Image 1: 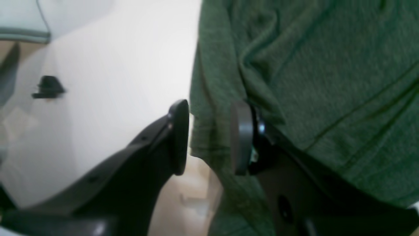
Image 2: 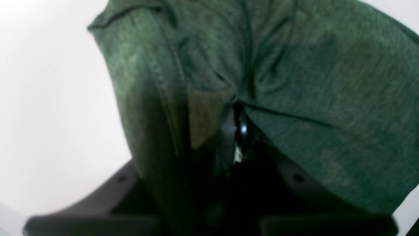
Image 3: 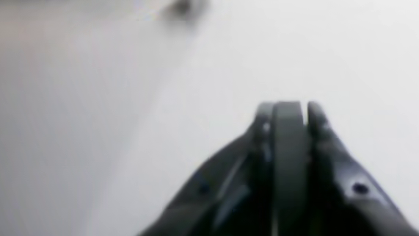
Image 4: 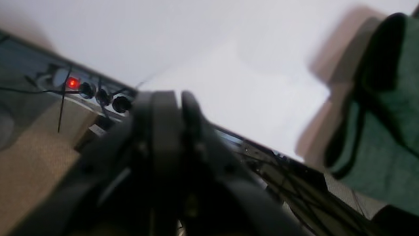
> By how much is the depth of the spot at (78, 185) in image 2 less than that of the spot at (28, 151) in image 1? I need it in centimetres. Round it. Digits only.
17
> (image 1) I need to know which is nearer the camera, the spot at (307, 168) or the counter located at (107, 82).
spot at (307, 168)
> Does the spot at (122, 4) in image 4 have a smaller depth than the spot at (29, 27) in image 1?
Yes
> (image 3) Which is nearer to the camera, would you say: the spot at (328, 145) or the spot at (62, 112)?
spot at (328, 145)
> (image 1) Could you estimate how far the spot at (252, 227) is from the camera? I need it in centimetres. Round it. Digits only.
18
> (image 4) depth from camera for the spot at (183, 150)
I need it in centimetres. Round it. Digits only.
10
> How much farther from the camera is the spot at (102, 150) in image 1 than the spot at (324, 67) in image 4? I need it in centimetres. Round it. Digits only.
12
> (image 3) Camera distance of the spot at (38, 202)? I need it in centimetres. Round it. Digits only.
38
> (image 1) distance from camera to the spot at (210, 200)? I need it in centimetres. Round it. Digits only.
21
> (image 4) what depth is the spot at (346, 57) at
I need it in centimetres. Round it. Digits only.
17
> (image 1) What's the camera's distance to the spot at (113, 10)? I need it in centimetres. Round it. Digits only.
22
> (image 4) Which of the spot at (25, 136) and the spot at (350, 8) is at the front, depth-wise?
spot at (350, 8)
